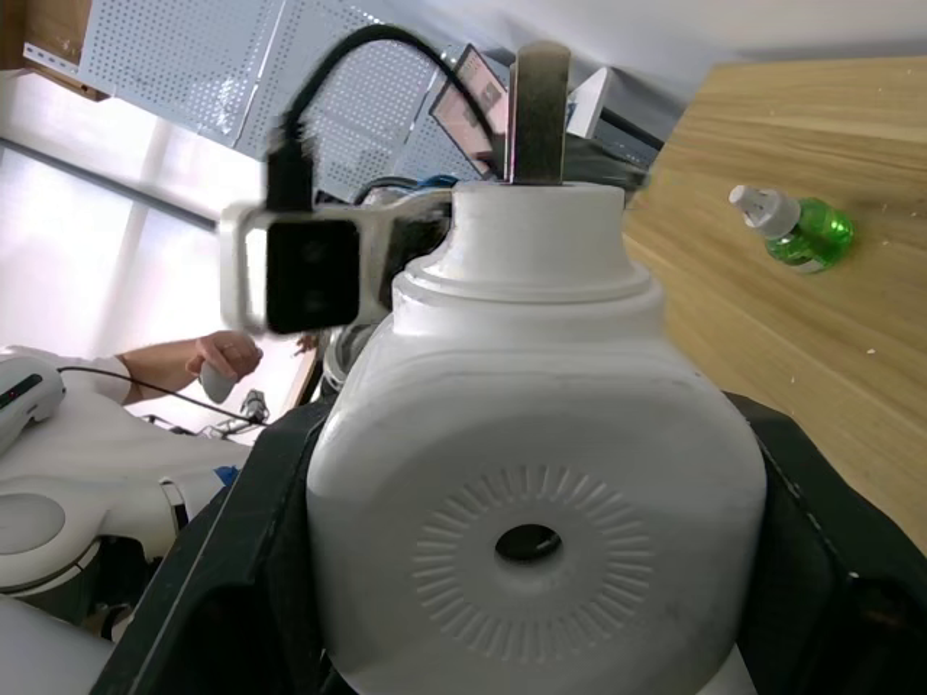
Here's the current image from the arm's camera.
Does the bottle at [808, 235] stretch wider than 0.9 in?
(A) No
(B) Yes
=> (B)
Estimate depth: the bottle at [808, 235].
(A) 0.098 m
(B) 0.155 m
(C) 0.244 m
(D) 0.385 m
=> (D)
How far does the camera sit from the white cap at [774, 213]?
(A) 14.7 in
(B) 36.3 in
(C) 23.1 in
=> (A)
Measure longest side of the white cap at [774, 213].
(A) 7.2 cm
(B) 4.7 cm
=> (B)
